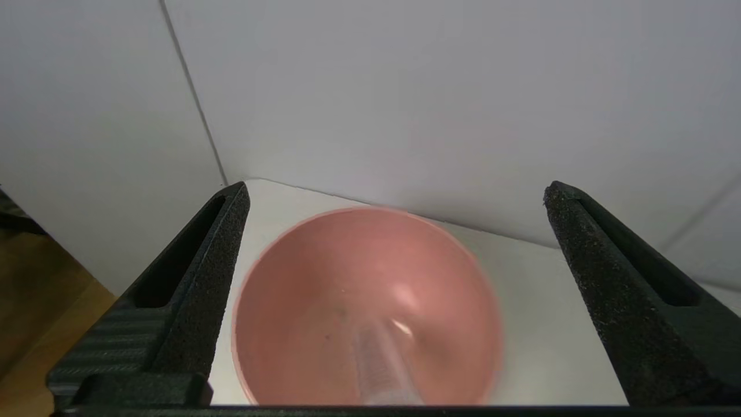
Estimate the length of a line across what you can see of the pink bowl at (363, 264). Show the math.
Physical span: about 14.7 cm
Edge pixels: (235, 305), (496, 305)
Apparent span = 496 - 235 = 261 px
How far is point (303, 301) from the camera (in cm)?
26.8
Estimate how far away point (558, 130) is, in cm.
25.2
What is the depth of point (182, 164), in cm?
37.7
